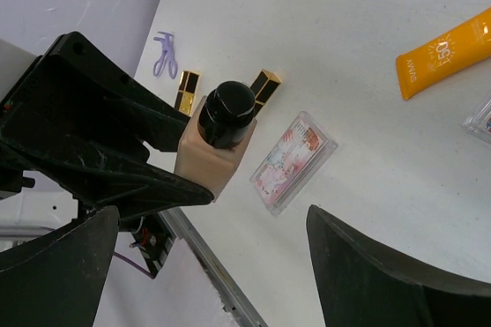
- If the arm swaps the places of the black cap at 228,110 and the orange white-capped tube, which way does the black cap at 228,110 travel in the image, left or right?
- Right
- Reading the objects left to right like words in a sentence, does the orange white-capped tube come before or after the black cap at 228,110?
- After
- With one ping from a sonar on the camera, would it pick up the echo off the orange white-capped tube before the one off the black cap at 228,110?
- No
- Zoomed in at the top of this image and scrolling down, which of the orange white-capped tube or the black cap at 228,110 comes into view first?
- The orange white-capped tube
- Which would a tape measure from the camera show a smaller reading for, the black cap at 228,110 or the orange white-capped tube?
- The black cap
